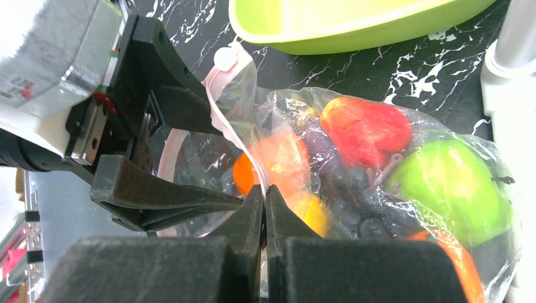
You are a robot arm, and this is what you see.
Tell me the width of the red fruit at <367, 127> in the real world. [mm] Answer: Width-wise, the red fruit at <367, 127> comes in at 65 mm.
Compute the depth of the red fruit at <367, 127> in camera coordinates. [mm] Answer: The red fruit at <367, 127> lies at roughly 203 mm from the camera.
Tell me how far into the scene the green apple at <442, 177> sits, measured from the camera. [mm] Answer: In camera coordinates, the green apple at <442, 177> has a depth of 171 mm.
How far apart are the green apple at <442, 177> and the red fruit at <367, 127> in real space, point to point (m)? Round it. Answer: The green apple at <442, 177> and the red fruit at <367, 127> are 0.06 m apart.
